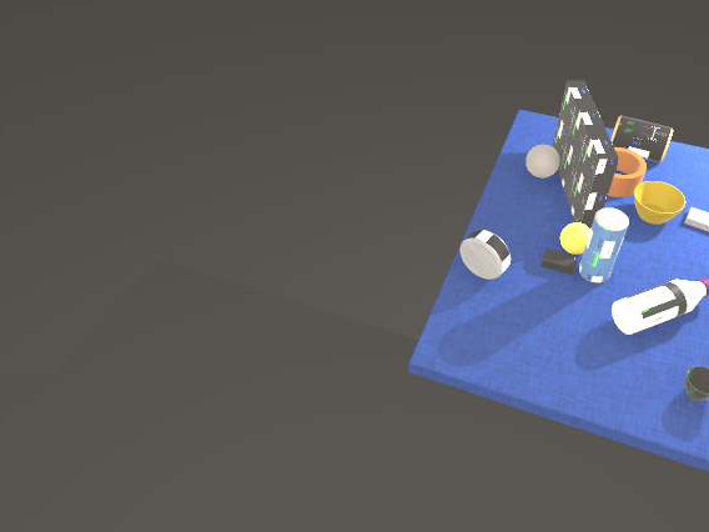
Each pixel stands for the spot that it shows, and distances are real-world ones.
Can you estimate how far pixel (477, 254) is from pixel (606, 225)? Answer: About 21.0 centimeters.
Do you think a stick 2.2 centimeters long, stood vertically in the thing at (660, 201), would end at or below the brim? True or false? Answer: True.
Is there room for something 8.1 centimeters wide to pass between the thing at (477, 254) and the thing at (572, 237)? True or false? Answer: True.
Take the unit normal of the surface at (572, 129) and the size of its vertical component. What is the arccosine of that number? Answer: About 90°.
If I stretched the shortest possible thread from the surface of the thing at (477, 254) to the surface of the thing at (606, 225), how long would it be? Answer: About 12.7 centimeters.
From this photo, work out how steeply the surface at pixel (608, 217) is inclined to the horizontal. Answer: About 1°.
